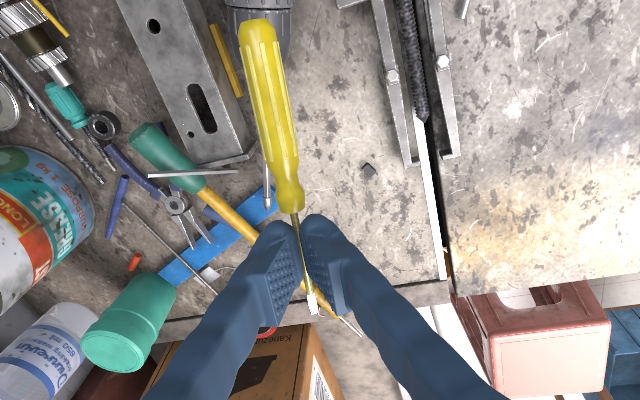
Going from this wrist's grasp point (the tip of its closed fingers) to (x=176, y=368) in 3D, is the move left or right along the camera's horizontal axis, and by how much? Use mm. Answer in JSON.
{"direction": "left", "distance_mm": 30}

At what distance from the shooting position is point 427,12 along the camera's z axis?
0.845 feet

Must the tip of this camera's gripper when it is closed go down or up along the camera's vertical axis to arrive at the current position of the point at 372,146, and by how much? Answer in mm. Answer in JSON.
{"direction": "up", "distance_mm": 69}

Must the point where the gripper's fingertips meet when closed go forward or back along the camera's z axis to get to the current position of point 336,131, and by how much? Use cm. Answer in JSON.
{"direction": "forward", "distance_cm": 13.6}

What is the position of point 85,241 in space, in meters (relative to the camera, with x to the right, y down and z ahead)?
(-0.260, 0.046, 0.398)

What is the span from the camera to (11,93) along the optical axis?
0.314 metres

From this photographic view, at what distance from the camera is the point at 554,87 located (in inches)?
10.96

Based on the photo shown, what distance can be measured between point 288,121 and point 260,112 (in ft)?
0.038

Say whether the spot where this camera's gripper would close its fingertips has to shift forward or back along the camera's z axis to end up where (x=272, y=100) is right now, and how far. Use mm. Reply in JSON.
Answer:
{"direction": "back", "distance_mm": 36}

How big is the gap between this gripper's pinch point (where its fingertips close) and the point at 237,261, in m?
0.238

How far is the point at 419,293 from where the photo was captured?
391mm

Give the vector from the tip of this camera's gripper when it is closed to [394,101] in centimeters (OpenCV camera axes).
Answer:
(6.7, -9.8, 10.3)

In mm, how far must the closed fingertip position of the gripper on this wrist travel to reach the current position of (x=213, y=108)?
155

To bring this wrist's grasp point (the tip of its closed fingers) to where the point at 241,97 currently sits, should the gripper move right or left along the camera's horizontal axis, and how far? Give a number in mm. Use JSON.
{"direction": "left", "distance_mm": 57}

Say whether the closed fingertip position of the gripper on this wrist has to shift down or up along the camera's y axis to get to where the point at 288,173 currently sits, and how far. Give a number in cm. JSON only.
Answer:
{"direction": "up", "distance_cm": 3.3}

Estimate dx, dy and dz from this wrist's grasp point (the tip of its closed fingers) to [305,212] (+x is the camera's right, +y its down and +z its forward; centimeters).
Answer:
(-0.5, -1.0, 18.0)

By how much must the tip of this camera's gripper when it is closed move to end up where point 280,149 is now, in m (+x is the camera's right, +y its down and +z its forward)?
(-0.007, -0.043, -0.029)

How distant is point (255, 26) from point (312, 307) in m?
0.130

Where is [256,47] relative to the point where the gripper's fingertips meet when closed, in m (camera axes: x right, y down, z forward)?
(-0.014, -0.078, -0.043)
